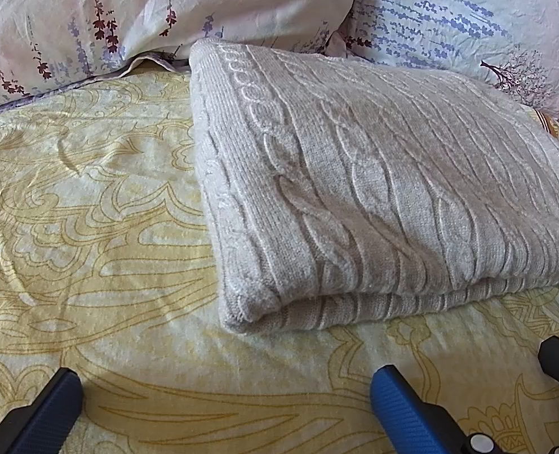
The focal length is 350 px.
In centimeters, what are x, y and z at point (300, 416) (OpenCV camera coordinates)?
(0.8, 6.0, 10.0)

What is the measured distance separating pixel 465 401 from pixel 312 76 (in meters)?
0.160

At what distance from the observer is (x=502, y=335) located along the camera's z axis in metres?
0.129

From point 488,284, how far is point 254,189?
10.6 centimetres

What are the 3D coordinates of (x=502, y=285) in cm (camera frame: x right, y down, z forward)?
(10.3, 2.2, 13.3)

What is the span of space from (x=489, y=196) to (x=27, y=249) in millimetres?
212

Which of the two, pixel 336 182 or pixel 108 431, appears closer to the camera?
pixel 108 431

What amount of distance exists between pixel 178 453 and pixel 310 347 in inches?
2.33

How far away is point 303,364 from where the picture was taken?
115 millimetres

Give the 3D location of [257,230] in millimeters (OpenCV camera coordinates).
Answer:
(-7, 1, 107)

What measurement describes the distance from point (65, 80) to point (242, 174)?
0.241 metres

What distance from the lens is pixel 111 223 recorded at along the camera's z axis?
148mm

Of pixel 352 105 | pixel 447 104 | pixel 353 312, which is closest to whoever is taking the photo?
pixel 353 312

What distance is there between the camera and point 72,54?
22.6 centimetres

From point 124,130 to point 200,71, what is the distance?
6.8 centimetres

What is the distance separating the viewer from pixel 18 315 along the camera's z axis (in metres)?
0.109

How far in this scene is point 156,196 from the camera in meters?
0.163

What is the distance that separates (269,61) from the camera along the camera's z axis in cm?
17.4

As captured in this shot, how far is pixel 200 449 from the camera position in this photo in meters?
0.088

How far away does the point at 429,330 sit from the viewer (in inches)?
5.03

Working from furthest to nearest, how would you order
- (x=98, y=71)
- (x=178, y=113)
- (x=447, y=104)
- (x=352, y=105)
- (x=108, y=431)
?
(x=98, y=71) > (x=178, y=113) > (x=447, y=104) > (x=352, y=105) > (x=108, y=431)

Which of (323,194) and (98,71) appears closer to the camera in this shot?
(323,194)

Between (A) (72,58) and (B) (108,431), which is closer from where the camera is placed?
(B) (108,431)
